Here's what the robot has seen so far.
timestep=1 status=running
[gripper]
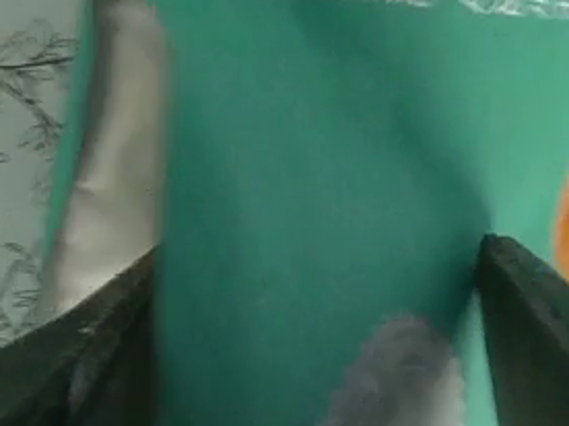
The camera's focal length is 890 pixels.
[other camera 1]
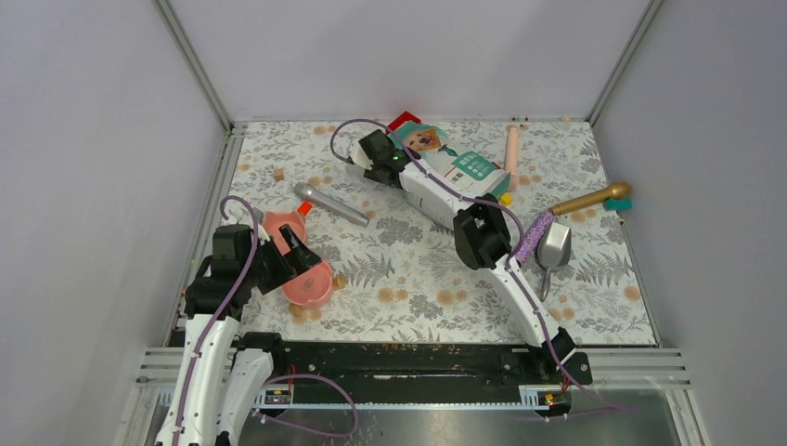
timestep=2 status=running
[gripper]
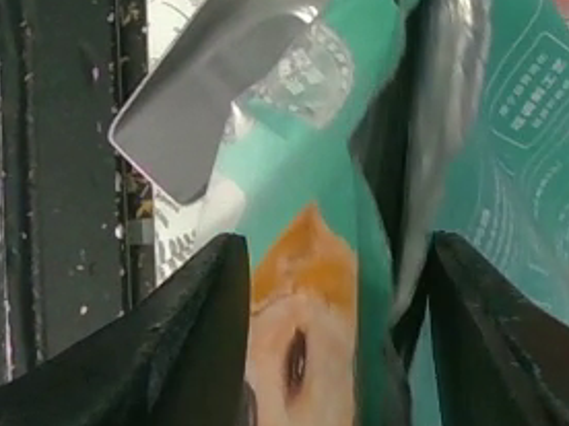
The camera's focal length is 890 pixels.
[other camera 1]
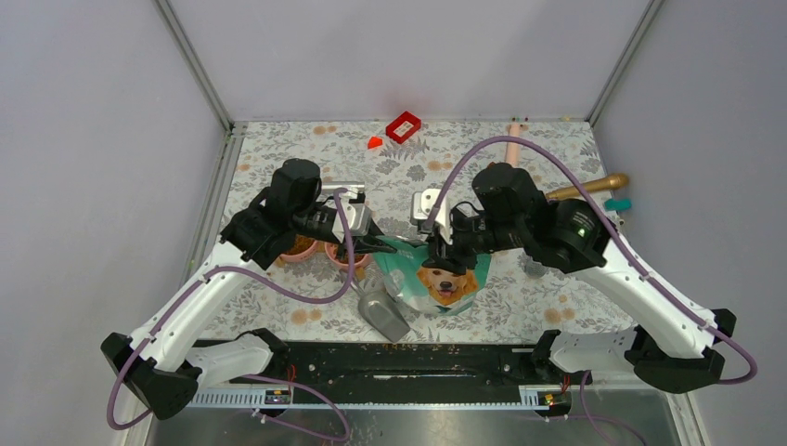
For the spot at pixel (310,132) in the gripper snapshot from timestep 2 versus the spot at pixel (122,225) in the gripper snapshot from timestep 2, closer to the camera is the spot at pixel (310,132) in the gripper snapshot from timestep 2.
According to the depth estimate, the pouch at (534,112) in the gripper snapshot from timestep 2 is 240 millimeters from the camera.
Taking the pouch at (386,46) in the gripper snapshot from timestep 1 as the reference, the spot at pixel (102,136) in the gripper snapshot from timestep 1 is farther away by 31 millimeters.
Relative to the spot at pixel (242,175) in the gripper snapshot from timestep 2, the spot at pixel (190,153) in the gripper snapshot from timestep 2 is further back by 147 millimeters.
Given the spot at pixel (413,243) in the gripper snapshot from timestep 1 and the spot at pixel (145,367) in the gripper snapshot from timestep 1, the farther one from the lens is the spot at pixel (413,243) in the gripper snapshot from timestep 1.
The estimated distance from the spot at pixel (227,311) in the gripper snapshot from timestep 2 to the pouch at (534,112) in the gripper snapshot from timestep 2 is 152 millimeters.
